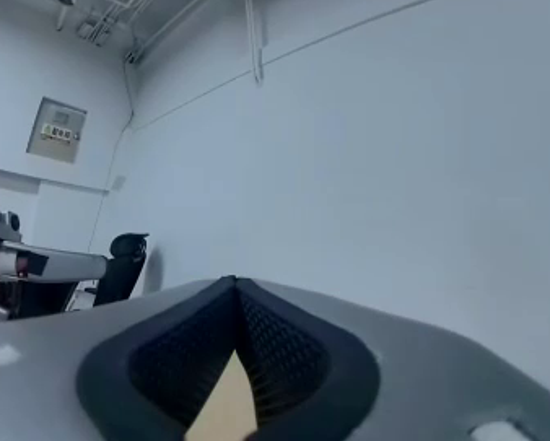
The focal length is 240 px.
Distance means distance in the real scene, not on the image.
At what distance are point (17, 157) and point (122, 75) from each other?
4.292ft

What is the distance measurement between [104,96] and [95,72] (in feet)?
0.884

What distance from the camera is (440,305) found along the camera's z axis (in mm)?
700

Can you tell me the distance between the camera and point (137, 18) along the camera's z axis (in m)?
1.516

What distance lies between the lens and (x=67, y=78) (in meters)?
1.481

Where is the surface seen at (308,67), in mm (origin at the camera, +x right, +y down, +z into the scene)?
(172, -683, 983)

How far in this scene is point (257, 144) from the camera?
1.133 m

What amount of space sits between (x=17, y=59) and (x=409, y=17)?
278.5 cm

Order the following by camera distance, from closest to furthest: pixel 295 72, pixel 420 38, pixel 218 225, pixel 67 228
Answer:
1. pixel 420 38
2. pixel 295 72
3. pixel 218 225
4. pixel 67 228

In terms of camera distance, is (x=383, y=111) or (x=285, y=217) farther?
(x=285, y=217)

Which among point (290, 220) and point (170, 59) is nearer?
point (290, 220)

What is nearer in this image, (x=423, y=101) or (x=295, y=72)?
(x=423, y=101)

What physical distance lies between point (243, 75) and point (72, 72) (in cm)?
176.2

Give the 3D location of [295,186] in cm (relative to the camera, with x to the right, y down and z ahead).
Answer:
(8.5, -13.7, 100.9)

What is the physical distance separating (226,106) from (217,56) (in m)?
0.451

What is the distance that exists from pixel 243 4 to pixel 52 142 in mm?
1925

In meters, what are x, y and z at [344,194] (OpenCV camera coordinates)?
(0.251, -0.089, 0.893)

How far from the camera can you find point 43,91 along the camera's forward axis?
134.0cm

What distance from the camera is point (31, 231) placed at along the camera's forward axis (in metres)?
1.481

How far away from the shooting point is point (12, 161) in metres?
1.255

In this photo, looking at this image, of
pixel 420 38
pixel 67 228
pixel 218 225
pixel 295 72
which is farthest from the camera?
pixel 67 228

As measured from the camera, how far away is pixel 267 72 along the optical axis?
1.117 meters

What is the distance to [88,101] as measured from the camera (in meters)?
1.691
